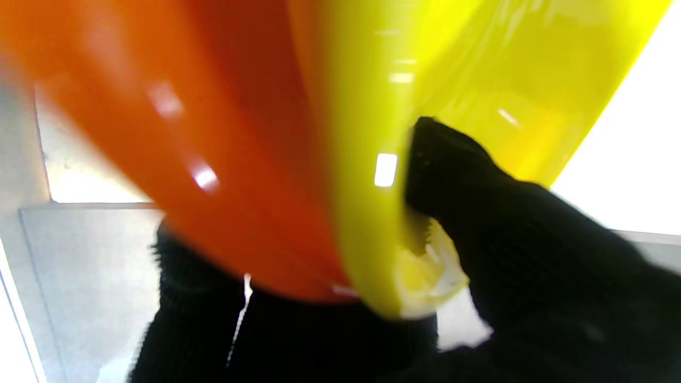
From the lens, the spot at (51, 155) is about two hundred ninety-four millimetres away.
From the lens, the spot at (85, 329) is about three hundred seventy-seven millimetres away.
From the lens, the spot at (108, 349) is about three hundred ninety-four millimetres away.
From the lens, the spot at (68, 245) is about three hundred thirty-one millimetres away.
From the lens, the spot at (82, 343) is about three hundred eighty-three millimetres away.
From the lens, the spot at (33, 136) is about two hundred eighty-five millimetres away.
